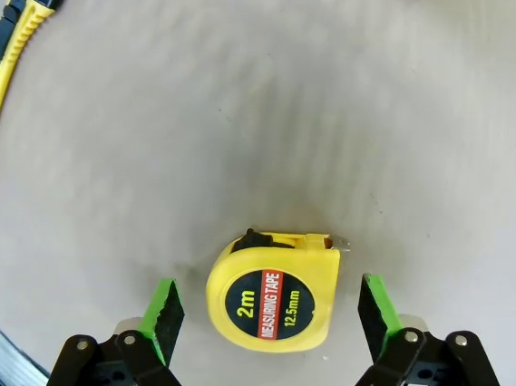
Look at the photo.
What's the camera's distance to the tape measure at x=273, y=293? roughly 13.4 cm
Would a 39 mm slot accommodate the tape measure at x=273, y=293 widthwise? no
